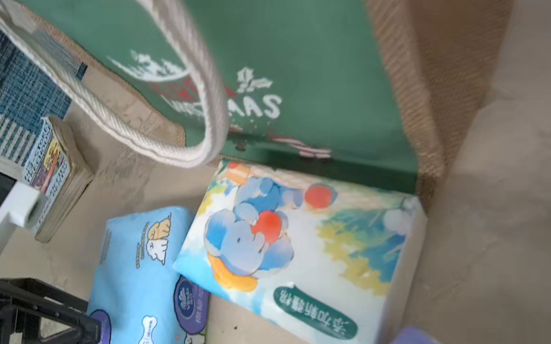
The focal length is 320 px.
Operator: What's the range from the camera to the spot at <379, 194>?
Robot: I'd estimate 18.8 cm.
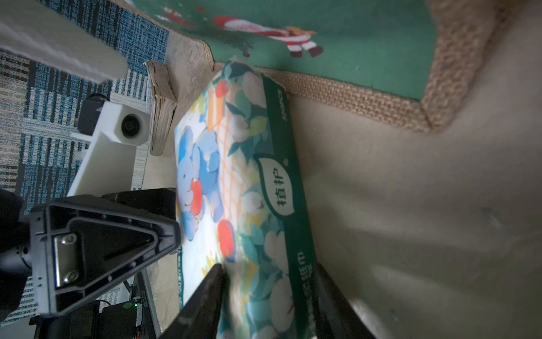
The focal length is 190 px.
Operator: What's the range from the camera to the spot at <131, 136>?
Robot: I'd estimate 18.0 cm.
